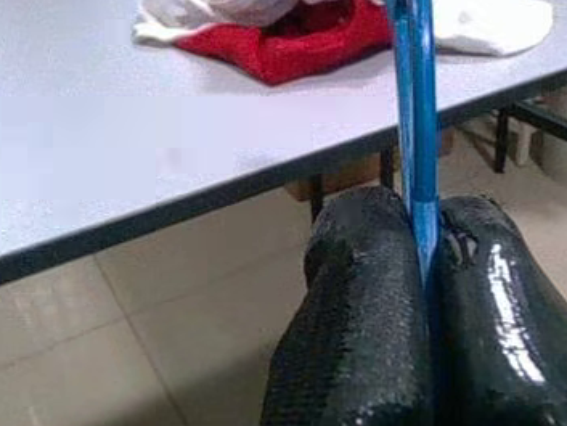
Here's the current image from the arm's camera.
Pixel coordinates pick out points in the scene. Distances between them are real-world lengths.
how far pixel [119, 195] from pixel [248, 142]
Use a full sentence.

The direct distance between pixel [119, 195] and pixel [248, 142] works out to 0.082 metres.

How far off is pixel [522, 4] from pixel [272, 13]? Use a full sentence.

The vector from pixel [272, 13] to pixel [522, 4] has a length of 0.243 metres.

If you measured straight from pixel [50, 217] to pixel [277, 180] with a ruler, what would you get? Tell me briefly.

Straight-line distance, pixel [50, 217] to pixel [277, 180]: 0.115 metres.

